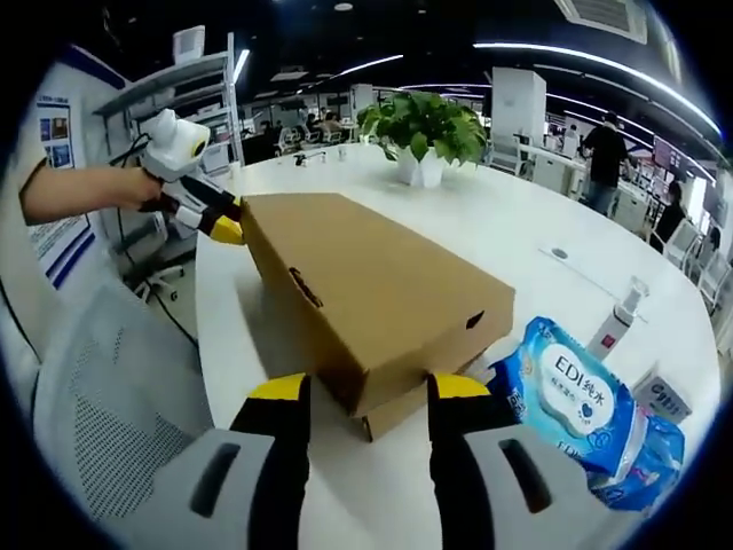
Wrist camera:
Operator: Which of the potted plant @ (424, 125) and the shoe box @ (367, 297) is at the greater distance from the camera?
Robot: The potted plant.
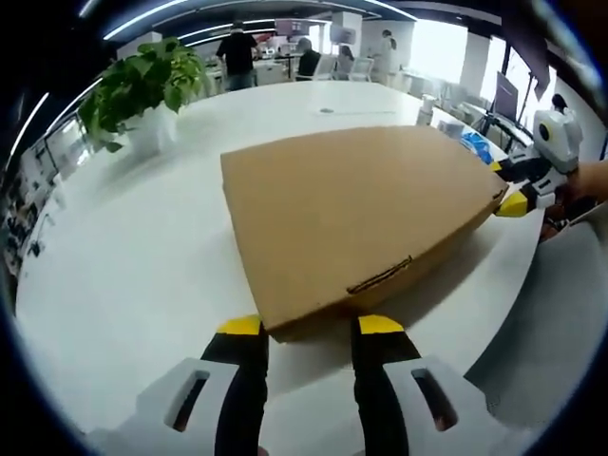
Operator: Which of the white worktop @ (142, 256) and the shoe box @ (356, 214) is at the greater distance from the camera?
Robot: The white worktop.
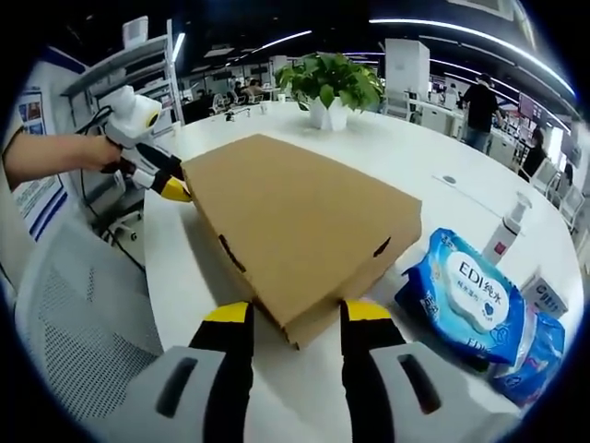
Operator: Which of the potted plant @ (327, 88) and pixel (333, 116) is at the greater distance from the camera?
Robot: Pixel (333, 116).
